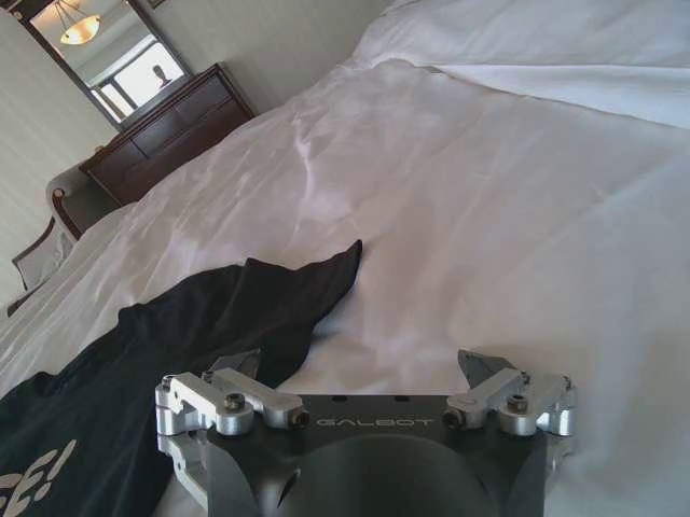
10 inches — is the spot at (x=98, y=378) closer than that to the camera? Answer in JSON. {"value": false}
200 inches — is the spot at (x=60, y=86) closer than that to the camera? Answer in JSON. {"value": true}
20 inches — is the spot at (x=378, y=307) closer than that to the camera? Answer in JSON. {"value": true}
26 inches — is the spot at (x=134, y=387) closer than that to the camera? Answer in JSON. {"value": true}
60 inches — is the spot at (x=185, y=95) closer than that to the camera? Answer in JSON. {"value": false}
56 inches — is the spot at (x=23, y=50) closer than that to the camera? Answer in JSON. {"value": false}
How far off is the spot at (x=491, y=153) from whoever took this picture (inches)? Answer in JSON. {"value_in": 12.9}
